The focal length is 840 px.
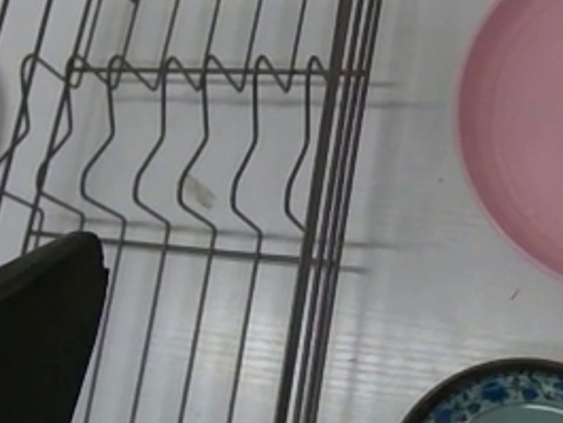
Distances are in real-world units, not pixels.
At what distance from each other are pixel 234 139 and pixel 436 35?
13.8cm

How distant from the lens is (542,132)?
1.423 feet

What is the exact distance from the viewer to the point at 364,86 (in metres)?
0.483

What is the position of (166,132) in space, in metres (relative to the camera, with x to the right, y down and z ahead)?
(-0.072, -0.051, 0.539)

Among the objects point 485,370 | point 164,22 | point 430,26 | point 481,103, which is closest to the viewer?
point 485,370

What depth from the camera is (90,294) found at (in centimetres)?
14.8

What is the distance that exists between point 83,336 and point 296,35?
394mm

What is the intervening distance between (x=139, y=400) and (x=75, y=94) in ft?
0.691

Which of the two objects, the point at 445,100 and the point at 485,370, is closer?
the point at 485,370

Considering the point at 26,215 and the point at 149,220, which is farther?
the point at 26,215

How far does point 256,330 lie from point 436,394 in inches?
4.43

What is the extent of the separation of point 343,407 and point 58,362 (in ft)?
1.094

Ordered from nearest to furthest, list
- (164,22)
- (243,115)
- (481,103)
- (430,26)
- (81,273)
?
(81,273) → (481,103) → (430,26) → (243,115) → (164,22)

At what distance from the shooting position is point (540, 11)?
0.443 metres

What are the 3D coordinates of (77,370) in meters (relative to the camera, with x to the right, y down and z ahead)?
(-0.033, 0.026, 0.143)

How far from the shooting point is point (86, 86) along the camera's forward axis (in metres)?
0.577

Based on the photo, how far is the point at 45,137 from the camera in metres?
0.581

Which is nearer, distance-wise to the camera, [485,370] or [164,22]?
[485,370]

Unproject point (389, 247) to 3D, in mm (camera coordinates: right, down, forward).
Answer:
(60, 20, 460)

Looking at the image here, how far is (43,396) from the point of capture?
12.9 cm

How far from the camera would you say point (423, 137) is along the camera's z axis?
46.5 cm

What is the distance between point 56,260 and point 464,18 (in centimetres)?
38.5

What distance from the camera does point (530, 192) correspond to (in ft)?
1.409
